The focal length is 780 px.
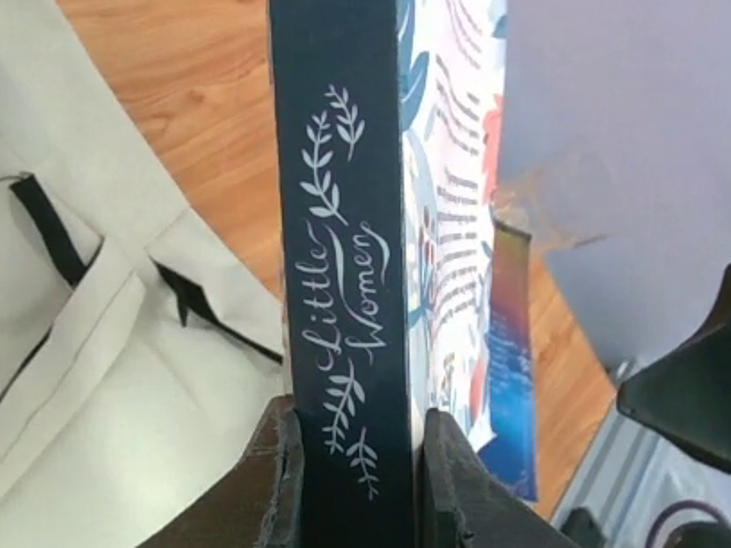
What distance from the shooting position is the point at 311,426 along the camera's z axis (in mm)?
126

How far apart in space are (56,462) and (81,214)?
0.109 metres

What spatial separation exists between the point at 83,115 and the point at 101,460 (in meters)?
0.159

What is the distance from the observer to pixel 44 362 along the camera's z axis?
29.7 centimetres

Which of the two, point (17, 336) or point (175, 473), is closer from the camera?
point (17, 336)

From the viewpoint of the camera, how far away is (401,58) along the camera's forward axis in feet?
0.384

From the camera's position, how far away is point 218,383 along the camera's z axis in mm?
375

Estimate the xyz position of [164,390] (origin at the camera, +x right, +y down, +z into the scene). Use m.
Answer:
(-0.093, 0.054, 0.357)

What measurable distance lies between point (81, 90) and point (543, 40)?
41.2 cm

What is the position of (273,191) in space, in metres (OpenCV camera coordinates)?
(-0.055, -0.049, 0.476)

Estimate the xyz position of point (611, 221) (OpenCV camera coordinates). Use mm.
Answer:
(217, -45, 685)

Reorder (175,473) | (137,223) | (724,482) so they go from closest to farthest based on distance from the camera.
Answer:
(175,473) < (137,223) < (724,482)

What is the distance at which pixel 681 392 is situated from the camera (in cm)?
30.9

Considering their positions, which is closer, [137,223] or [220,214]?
[137,223]

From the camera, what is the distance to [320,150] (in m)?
0.120

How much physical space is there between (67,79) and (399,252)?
0.295m

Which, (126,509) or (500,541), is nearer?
(500,541)

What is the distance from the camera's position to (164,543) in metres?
0.083

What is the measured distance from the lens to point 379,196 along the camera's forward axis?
4.68 inches

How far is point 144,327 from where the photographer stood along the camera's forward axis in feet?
1.187

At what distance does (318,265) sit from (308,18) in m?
0.037

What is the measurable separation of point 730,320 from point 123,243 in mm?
271

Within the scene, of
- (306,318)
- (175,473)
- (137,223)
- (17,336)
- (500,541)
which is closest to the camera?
(500,541)
